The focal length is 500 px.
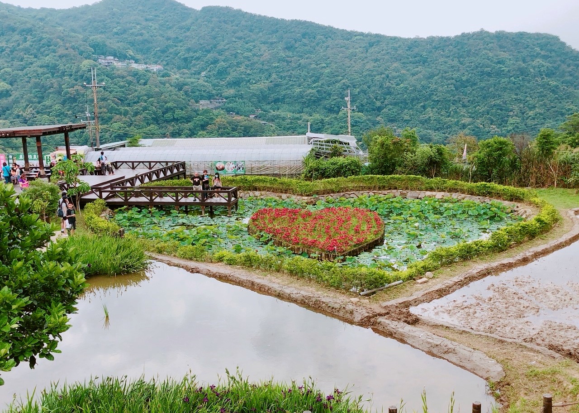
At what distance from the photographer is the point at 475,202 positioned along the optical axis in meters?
15.2

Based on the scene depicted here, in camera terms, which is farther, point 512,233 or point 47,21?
point 47,21

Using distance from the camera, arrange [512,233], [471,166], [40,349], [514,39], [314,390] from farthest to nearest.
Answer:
[514,39]
[471,166]
[512,233]
[314,390]
[40,349]

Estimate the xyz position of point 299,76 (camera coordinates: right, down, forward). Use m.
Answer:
(0.93, -12.45, 48.28)

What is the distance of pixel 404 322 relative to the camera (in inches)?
279

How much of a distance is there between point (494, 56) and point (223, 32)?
94.8 ft

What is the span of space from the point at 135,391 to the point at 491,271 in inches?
276

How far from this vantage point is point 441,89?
4141cm

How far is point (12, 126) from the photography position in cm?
3647

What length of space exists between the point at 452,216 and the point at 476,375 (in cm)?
905

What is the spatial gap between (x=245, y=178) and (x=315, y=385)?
45.3 ft

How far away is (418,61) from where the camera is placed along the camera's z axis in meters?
46.7

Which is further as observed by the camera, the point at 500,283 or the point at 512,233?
the point at 512,233

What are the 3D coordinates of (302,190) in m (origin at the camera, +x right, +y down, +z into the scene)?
(0.47, -0.56, 17.62)

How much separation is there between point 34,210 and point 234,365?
874 cm

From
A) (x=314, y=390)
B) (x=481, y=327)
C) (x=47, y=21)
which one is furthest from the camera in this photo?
(x=47, y=21)

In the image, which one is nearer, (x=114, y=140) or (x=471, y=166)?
(x=471, y=166)

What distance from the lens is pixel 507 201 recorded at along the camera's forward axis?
15602 millimetres

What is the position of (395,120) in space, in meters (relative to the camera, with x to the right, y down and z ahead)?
(8.70, -7.07, 41.38)

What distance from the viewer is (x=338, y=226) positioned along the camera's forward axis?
472 inches

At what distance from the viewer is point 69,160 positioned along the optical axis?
13.6 m

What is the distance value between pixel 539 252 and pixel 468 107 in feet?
102

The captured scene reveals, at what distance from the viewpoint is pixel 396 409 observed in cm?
409
